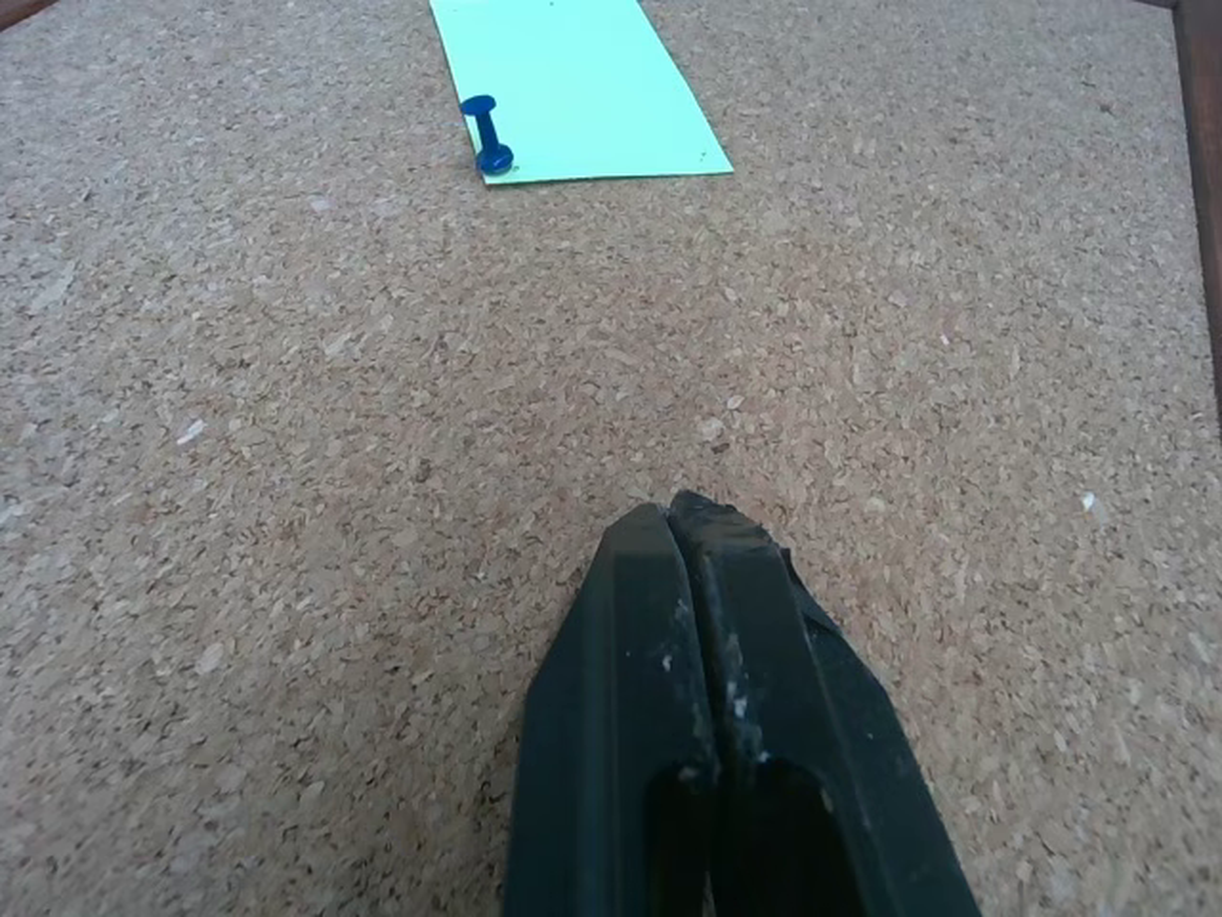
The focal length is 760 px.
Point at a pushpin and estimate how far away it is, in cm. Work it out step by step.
Location: (489, 138)
Endpoints: (476, 96), (498, 172)
Span in the image = √((498 − 476)² + (172 − 96)²) = 79 px
Actual span ≈ 1.4 cm
Distance from the camera = focal length × actual span ÷ span in the image = 760 × 1.4 ÷ 79 = 13.5 cm
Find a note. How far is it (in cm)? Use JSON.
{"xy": [575, 86], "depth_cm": 17.1}
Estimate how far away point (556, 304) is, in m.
0.13
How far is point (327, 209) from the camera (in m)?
0.14
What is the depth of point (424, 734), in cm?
9.0
